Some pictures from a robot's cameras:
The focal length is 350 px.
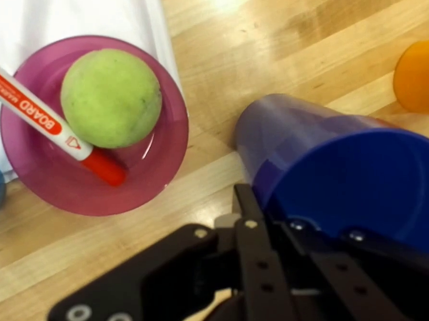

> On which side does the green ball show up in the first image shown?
Left.
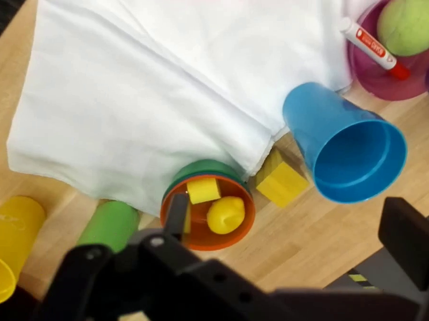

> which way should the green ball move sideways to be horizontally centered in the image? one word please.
Left.
